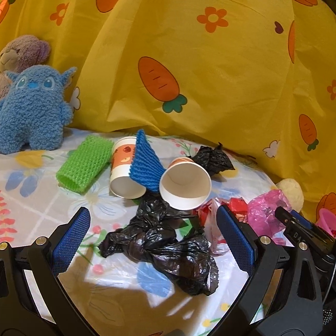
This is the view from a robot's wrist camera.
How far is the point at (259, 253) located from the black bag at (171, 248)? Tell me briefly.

Just about 0.110 metres.

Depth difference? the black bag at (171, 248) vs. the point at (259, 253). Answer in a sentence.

Depth difference is 0.091 metres.

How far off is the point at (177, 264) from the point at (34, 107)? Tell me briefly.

About 0.346 metres.

